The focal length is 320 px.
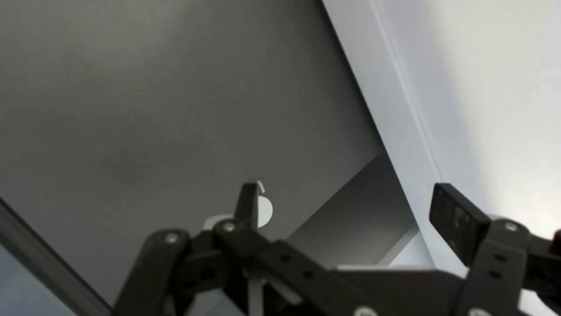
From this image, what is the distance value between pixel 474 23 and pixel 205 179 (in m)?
0.255

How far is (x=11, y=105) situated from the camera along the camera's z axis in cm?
22.9

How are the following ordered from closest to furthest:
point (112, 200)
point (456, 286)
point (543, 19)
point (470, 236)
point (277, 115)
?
point (456, 286), point (470, 236), point (543, 19), point (112, 200), point (277, 115)

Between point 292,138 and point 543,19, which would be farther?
point 292,138

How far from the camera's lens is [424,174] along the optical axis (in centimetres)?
37.9

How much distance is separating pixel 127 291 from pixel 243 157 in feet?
0.802

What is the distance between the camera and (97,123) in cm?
25.8

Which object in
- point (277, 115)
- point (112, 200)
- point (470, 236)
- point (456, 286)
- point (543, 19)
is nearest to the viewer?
point (456, 286)

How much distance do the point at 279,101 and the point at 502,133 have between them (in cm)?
20.4

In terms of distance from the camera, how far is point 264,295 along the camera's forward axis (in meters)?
0.100

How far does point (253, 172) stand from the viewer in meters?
0.333

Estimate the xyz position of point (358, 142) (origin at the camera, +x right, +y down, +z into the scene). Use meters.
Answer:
(0.095, -0.021, 0.405)

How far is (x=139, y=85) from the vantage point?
0.270 metres

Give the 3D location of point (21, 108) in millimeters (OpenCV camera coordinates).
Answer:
(-188, -37, 232)

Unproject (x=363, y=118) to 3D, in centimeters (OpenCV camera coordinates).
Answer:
(10.1, -5.1, 40.4)

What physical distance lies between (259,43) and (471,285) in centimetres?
29.2

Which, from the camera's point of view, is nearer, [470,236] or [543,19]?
[470,236]

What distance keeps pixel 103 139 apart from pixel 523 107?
12.90 inches

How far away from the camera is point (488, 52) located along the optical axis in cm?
23.7

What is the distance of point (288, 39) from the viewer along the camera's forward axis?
0.338 meters

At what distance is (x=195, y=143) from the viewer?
30.0cm

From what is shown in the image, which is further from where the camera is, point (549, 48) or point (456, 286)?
point (549, 48)
